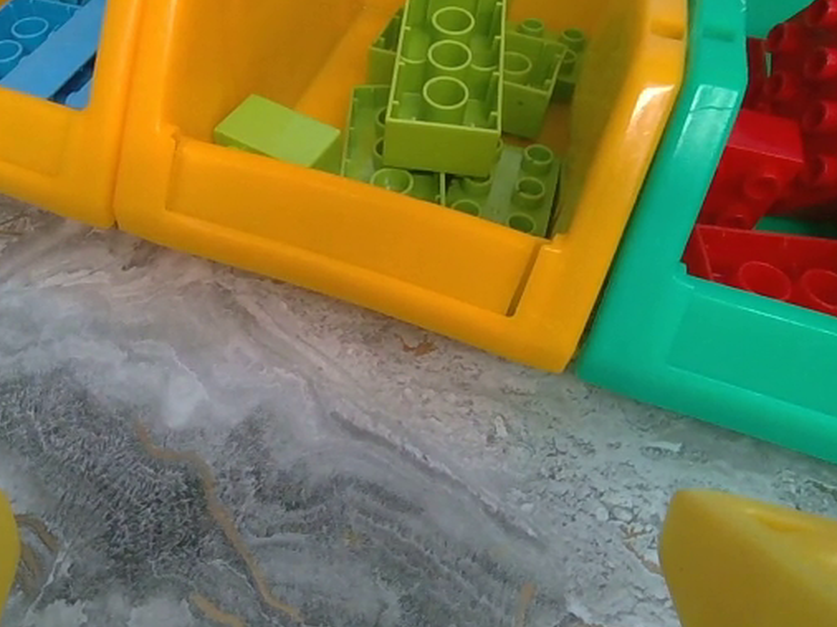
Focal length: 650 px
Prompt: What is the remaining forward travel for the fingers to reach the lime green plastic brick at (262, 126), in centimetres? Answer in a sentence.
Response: Projected onto the approach axis, the distance from the fingertips to the lime green plastic brick at (262, 126) comes to 11.7 centimetres.

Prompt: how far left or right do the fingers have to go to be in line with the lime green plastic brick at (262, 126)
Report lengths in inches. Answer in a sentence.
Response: The horizontal offset in the image from the tool tip to the lime green plastic brick at (262, 126) is 0.8 inches left.

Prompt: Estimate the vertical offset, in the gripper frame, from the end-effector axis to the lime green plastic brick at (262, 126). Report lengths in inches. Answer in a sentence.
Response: For the arm to point straight at the lime green plastic brick at (262, 126), its up/down shift in the gripper's own frame is 1.3 inches up.

